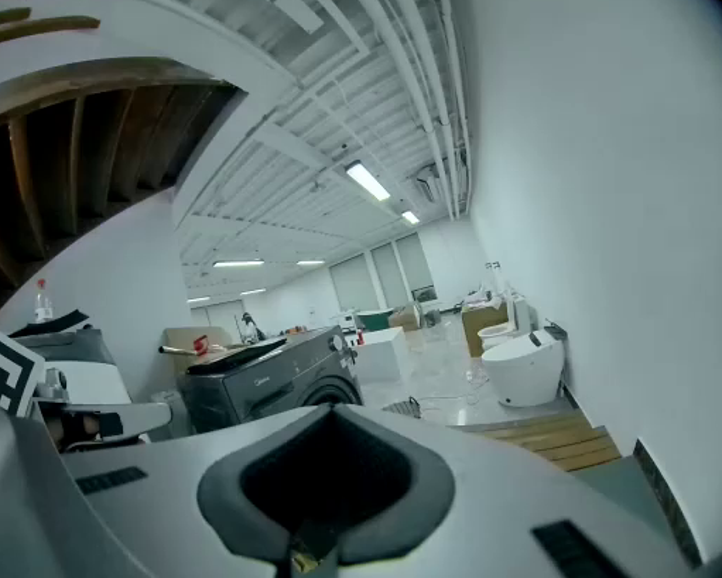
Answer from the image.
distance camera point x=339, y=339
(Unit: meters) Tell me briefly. 0.99 metres from the camera.
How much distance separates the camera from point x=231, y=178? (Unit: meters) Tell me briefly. Estimated at 2.27 metres.
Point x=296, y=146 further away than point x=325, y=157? no
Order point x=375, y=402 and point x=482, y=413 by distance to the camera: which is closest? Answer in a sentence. I'd say point x=482, y=413.
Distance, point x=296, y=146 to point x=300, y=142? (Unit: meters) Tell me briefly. 0.14 metres or so.
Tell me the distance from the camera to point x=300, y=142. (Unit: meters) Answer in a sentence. It's roughly 2.11 metres from the lens.
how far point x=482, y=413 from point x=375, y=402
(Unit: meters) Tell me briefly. Around 1.41 metres.
